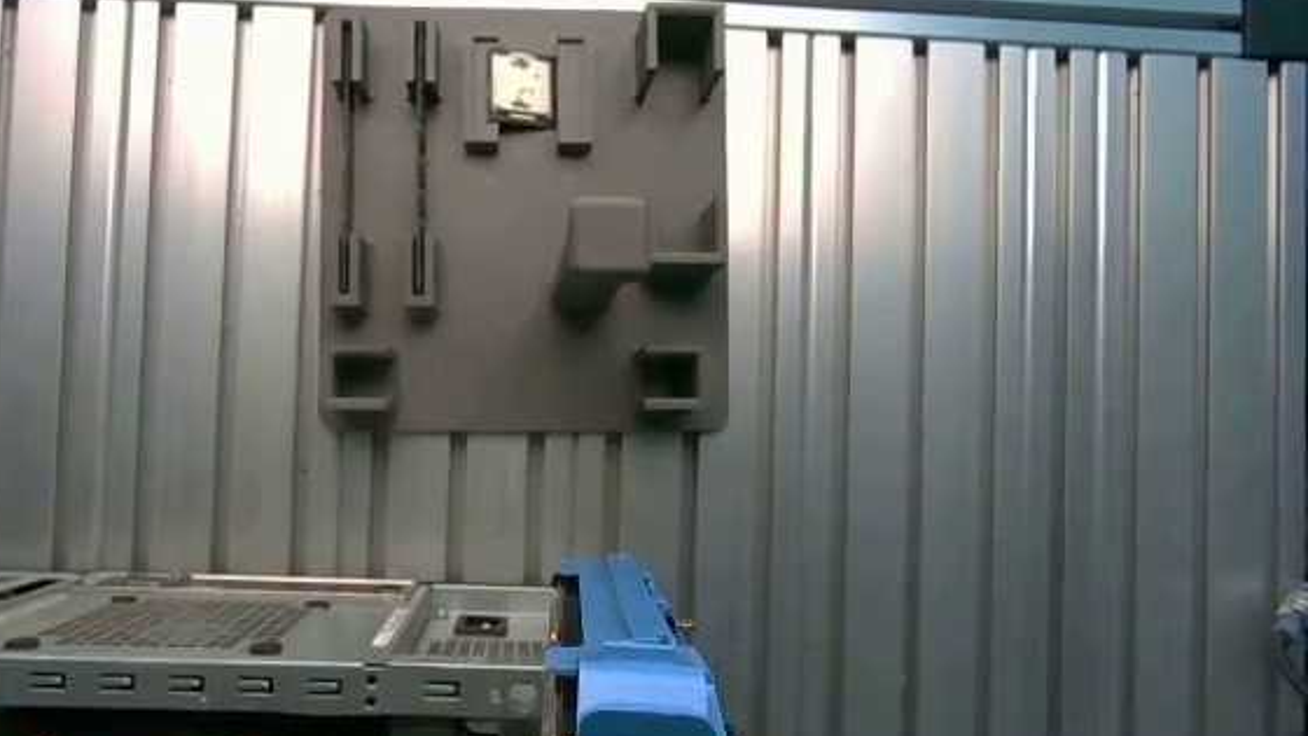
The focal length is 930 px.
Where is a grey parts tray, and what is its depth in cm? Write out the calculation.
Pixel: (526, 162)
Edges: (524, 12), (524, 431)
Apparent size = 431 - 12 = 419 px
Physical size ≈ 21.2 cm
Distance = focal length × physical size / apparent size = 930 × 21.2 / 419 = 47.1 cm
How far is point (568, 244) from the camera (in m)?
0.35
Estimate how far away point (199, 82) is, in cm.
47.2
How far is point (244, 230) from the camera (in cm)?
47.0
